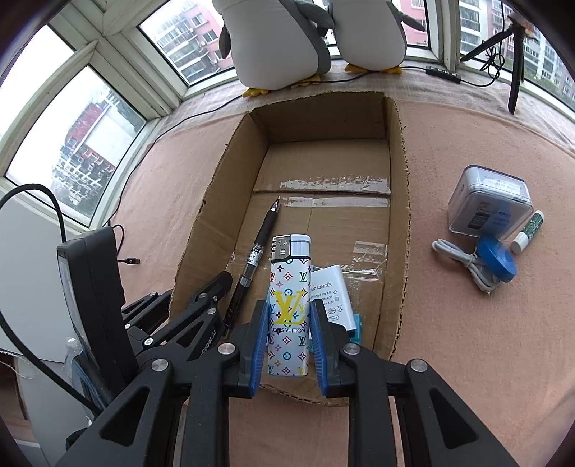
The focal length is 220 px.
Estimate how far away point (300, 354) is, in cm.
10.8
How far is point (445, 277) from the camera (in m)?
0.158
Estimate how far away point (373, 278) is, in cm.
17.5
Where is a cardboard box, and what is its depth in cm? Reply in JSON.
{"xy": [330, 153], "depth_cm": 23.3}
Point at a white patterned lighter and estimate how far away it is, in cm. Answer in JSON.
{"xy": [288, 297], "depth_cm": 11.7}
